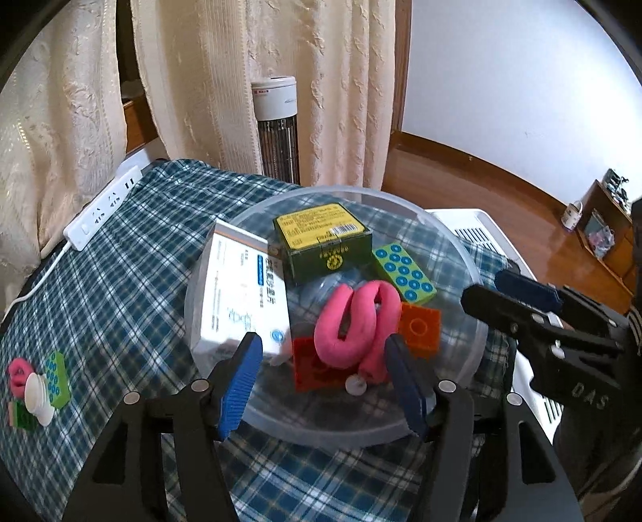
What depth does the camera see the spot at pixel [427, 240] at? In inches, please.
9 in
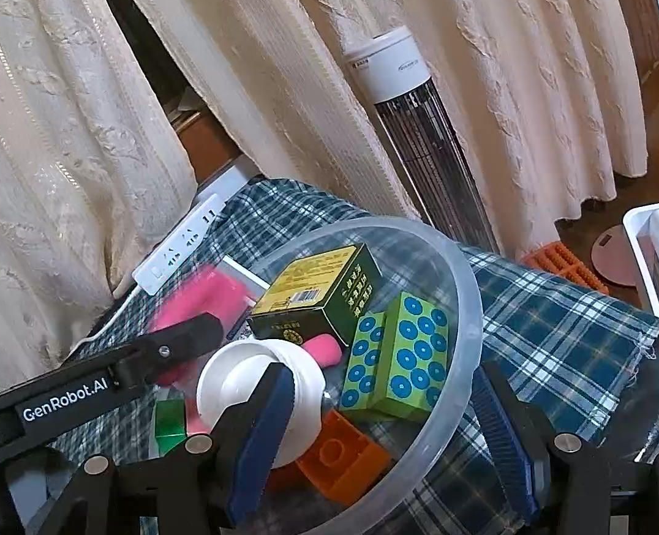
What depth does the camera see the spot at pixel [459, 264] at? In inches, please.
7 in
